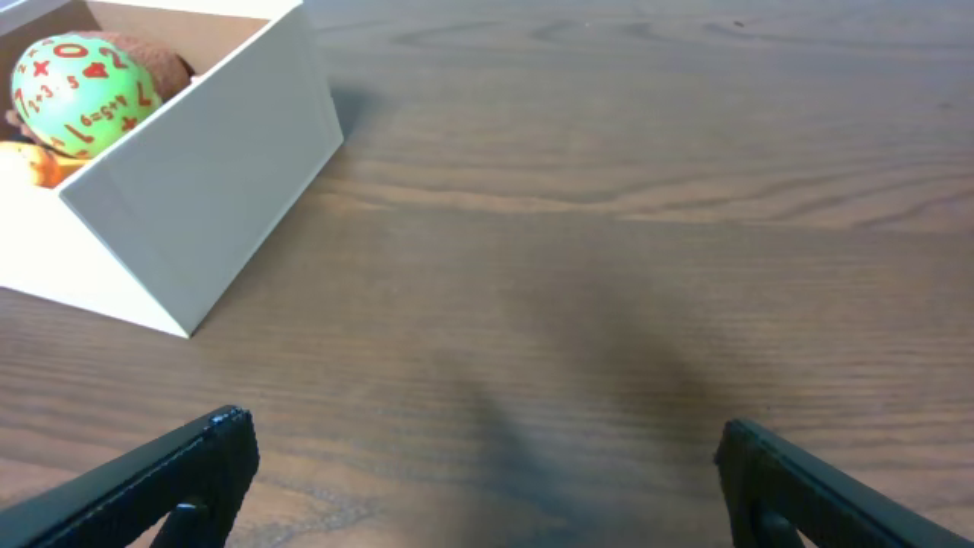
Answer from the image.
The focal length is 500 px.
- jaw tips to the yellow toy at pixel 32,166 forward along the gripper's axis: 0.161 m
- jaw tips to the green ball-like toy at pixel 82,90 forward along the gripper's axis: 0.192 m
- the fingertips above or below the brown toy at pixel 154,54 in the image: below
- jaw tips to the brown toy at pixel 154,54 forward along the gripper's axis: 0.283 m
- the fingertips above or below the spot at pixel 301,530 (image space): above
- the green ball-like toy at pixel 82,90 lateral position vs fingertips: 0.205 m to the left
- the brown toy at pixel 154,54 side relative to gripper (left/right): left
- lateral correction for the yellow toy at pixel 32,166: left
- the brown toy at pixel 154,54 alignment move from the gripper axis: 0.221 m to the left, then 0.068 m up
